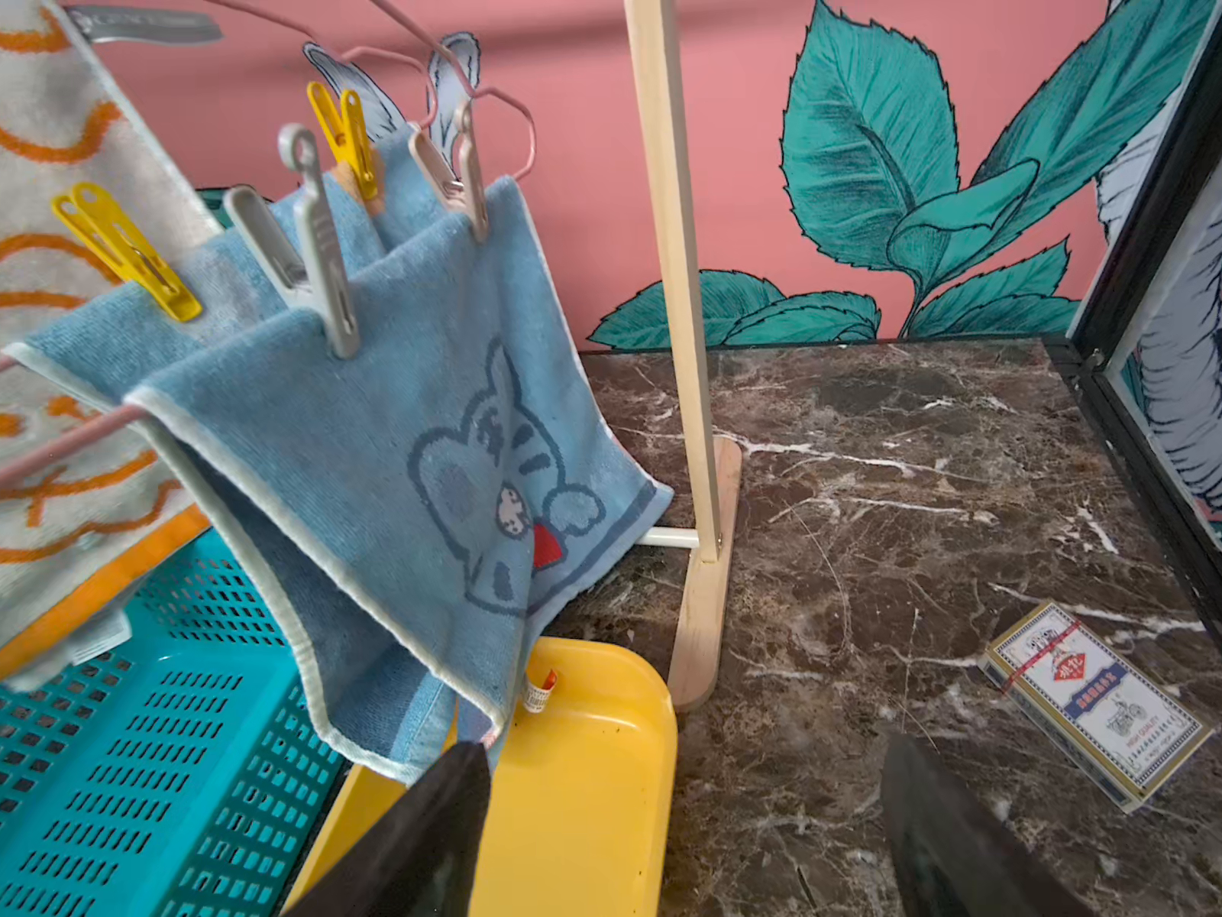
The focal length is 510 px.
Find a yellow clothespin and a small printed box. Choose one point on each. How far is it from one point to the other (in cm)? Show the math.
Yellow clothespin: at (90, 212), depth ≈ 20.6 cm
Small printed box: at (1123, 730), depth ≈ 26.5 cm
Offset in the image plane ≈ 51.8 cm
Depth offset = 26.5 - 20.6 = 5.9 cm
Straight-line distance = √(offset in the image plane² + depth offset²) = √(51.8² + 5.9²) = 52.1 cm
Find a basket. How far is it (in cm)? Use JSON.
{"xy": [141, 785], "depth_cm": 32.5}
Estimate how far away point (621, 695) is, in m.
0.30
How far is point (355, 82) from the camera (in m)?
0.48
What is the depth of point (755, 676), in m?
0.33
